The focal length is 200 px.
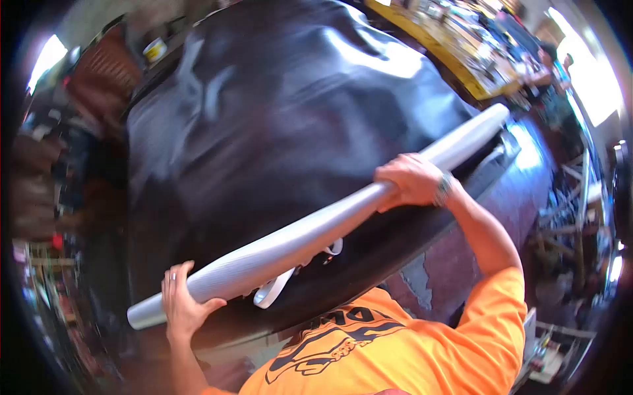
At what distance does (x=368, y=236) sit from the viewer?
0.431m

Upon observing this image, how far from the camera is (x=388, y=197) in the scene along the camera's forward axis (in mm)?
354

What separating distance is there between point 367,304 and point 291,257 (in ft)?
0.885

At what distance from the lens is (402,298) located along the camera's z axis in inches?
49.51

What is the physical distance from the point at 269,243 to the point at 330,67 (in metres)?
0.446

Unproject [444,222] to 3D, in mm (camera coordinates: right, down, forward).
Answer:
(276, 61, 388)

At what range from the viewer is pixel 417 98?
45.4 cm

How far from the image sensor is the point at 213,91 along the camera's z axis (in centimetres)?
45.0

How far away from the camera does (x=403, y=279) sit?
131.2 centimetres

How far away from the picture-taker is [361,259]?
422mm

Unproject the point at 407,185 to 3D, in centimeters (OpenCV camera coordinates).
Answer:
(14.9, -1.7, 32.5)

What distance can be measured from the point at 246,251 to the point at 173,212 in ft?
0.632

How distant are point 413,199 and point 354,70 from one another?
35.7 centimetres

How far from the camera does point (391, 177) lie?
343mm

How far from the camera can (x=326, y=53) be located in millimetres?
483

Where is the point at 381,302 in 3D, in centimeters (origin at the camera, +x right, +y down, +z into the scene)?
(16.2, 28.5, 46.6)

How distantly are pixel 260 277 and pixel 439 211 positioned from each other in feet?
1.286
